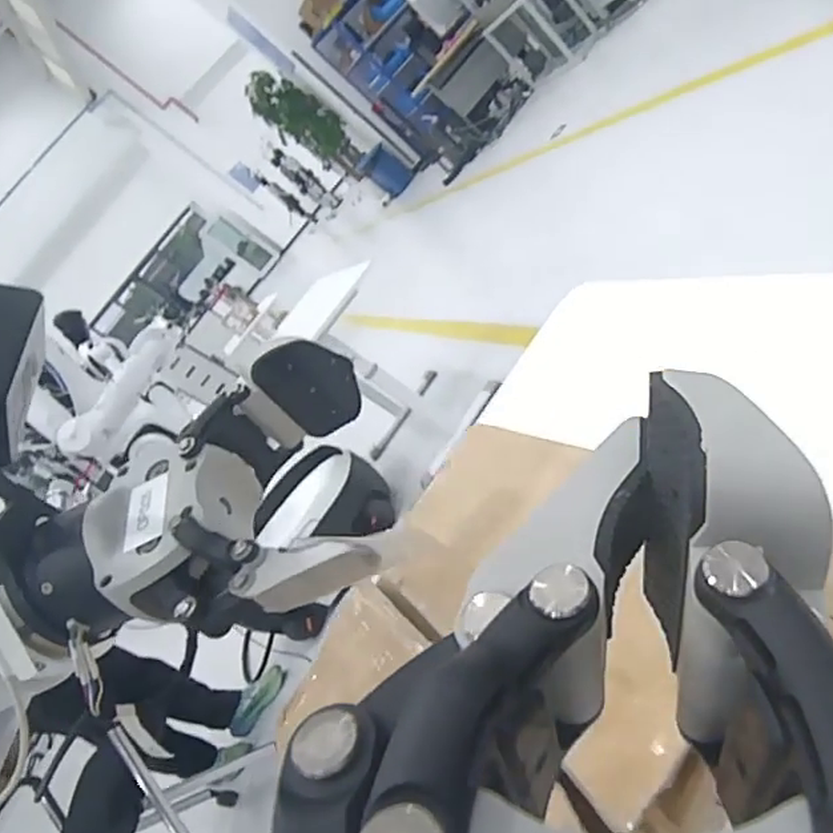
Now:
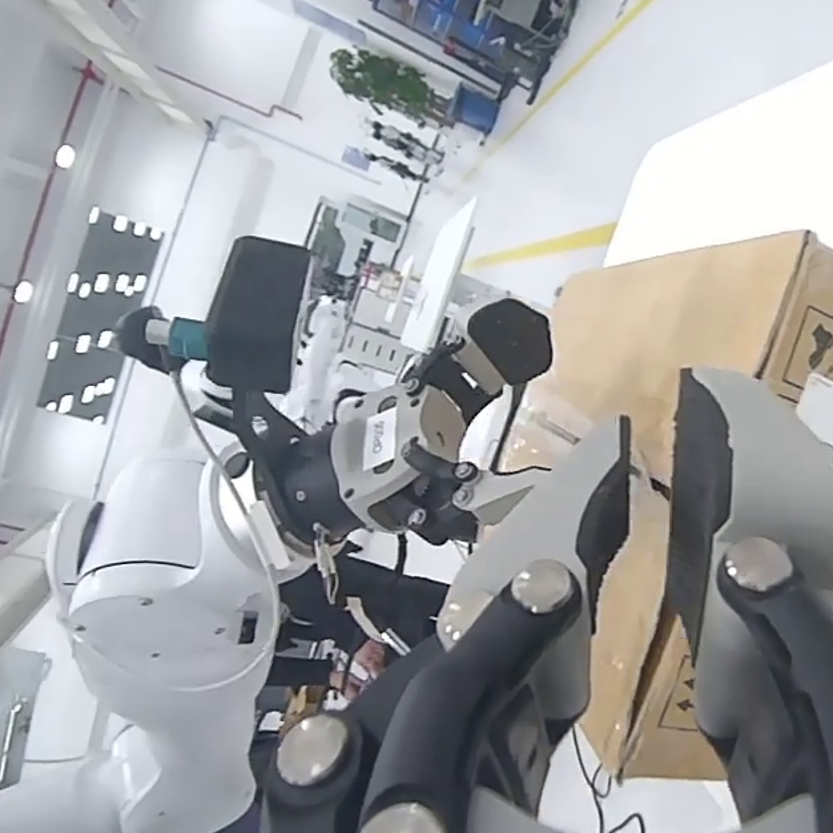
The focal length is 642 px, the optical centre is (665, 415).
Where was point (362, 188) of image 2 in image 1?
[241, 207]
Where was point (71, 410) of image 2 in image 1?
out of view
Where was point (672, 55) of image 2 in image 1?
[600, 187]
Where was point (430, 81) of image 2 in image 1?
[349, 131]
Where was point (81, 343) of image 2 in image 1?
out of view
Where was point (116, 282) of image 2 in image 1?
out of view
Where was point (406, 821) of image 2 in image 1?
on the gripper
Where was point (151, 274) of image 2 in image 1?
out of view
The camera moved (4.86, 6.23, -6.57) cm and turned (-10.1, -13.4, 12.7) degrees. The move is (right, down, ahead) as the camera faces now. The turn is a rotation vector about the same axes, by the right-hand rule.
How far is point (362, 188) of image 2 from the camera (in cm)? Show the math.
Match in image 1: (241, 207)
Lens distortion: too large to triangulate
Depth by eye ≈ 722.8 cm
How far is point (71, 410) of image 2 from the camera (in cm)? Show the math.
Match in image 1: out of view, so can't triangulate
Depth by eye ≈ 655.2 cm
